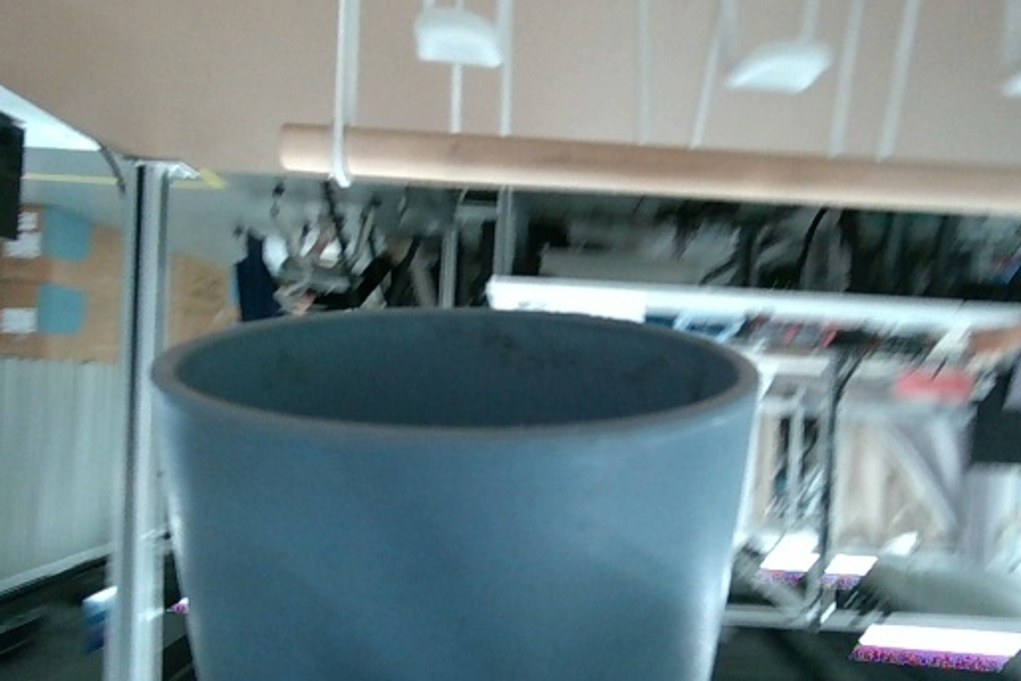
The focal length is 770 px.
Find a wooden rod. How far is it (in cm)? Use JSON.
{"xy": [384, 155], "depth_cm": 22.2}
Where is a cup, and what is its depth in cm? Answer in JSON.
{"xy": [453, 519], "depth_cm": 10.0}
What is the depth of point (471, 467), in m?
0.100
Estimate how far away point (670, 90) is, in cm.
59.4
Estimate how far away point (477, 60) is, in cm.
19.0
